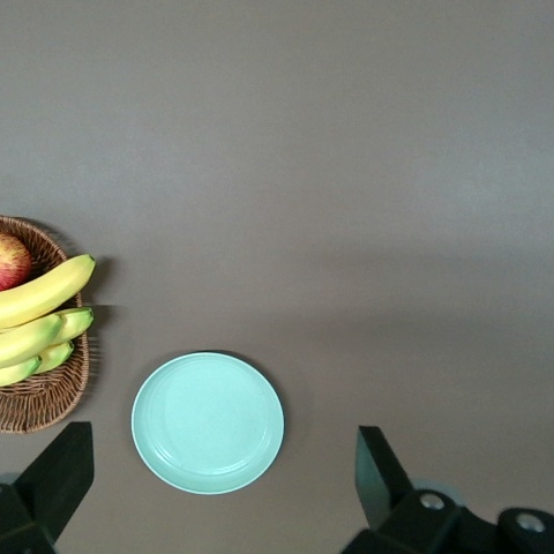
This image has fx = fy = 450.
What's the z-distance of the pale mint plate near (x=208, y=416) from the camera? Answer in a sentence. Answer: Relative to the camera, the pale mint plate near (x=208, y=416) sits at a depth of 60.1 centimetres.
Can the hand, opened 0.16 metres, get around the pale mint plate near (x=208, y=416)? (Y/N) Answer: N.
